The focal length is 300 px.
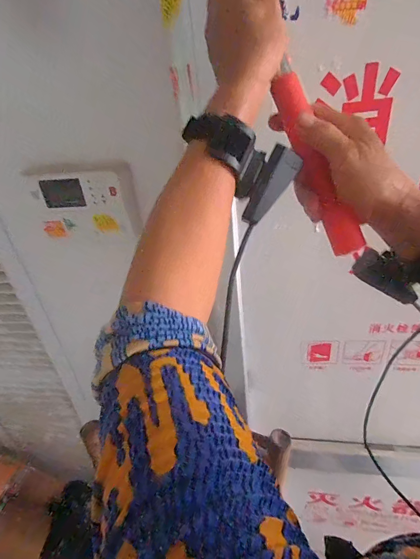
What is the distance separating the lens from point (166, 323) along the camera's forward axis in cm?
20.7

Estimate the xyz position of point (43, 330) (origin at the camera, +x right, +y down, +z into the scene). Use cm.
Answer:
(-40.1, 12.4, 72.5)

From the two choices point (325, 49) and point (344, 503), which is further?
point (344, 503)

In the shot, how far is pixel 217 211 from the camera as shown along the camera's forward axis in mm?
260

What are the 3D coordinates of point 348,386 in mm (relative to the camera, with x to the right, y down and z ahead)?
(270, 209, 586)

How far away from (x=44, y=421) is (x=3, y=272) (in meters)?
0.522

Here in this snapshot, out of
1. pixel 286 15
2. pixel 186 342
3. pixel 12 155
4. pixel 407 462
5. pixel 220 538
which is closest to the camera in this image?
pixel 220 538

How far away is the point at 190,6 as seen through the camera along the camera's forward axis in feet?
1.026

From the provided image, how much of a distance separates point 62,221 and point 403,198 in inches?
20.31

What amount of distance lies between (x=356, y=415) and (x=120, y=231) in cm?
58.7

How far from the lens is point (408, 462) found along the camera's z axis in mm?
636

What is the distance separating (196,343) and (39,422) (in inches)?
37.96

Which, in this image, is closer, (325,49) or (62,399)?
(325,49)

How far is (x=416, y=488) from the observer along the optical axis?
749 millimetres

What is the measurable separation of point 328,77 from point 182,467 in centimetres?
40.3

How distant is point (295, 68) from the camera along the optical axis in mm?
340

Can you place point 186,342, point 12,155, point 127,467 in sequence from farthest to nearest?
point 12,155 > point 186,342 > point 127,467

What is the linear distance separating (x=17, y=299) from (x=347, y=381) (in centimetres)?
72.9

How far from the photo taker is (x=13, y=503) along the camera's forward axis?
900 mm

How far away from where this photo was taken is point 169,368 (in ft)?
0.604

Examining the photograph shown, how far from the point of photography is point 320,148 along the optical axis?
0.266m

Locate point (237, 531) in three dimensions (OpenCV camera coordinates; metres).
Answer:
(0.011, 0.097, 0.115)
